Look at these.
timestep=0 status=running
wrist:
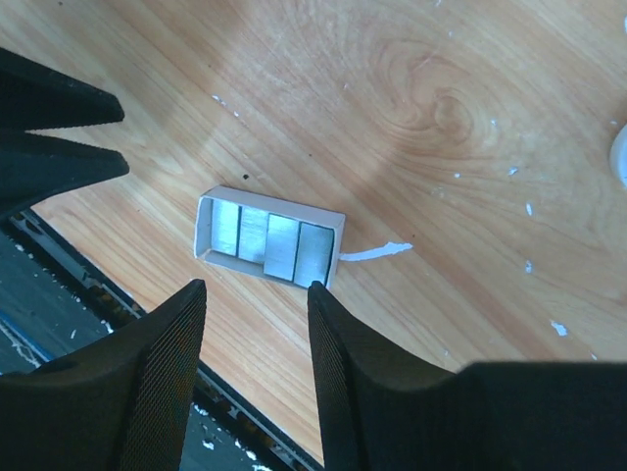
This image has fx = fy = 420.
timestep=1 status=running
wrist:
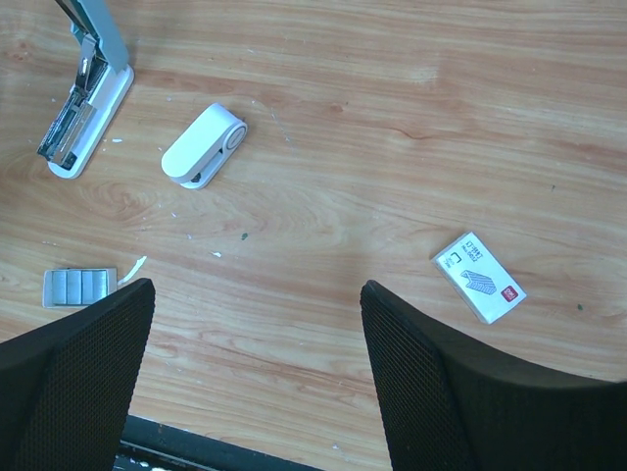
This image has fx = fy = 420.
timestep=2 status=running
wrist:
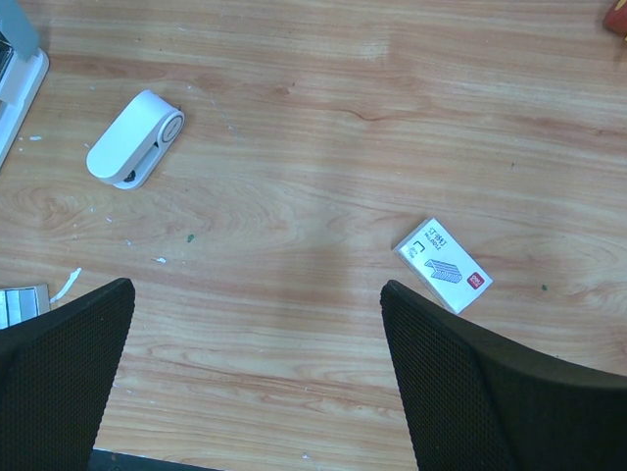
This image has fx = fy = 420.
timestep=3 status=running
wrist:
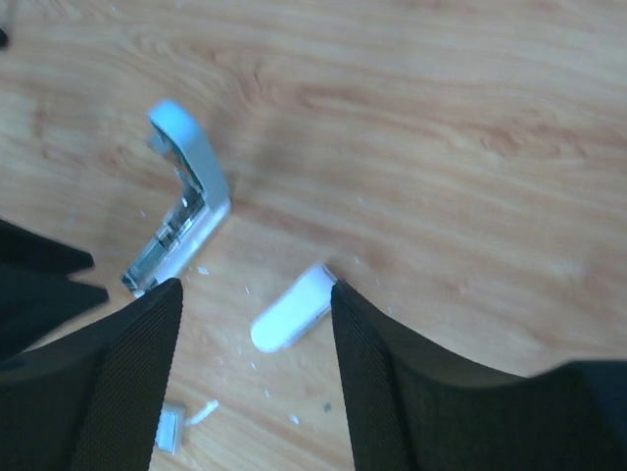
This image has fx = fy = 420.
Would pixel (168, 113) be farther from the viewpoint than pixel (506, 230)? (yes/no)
no
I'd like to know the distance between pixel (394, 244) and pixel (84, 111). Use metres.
0.282
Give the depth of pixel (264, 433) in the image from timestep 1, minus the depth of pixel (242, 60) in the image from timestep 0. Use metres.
0.160
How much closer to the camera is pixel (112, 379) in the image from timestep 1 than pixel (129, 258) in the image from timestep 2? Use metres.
0.173
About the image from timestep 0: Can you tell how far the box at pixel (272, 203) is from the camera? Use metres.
0.163
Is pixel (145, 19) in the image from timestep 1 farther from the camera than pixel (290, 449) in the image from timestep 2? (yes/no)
yes
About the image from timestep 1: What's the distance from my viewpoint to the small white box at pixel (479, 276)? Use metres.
0.287
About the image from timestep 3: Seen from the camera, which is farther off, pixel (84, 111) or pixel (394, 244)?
pixel (84, 111)
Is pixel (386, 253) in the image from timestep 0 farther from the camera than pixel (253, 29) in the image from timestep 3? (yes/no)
no
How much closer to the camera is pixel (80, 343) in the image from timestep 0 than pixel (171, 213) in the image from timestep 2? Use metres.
0.037
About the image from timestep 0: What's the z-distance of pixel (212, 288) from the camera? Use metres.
0.196
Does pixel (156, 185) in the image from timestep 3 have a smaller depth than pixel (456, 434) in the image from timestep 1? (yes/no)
no
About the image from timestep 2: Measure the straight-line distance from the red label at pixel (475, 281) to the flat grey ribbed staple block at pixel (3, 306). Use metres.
0.314
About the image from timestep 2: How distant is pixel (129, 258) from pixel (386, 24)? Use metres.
0.235
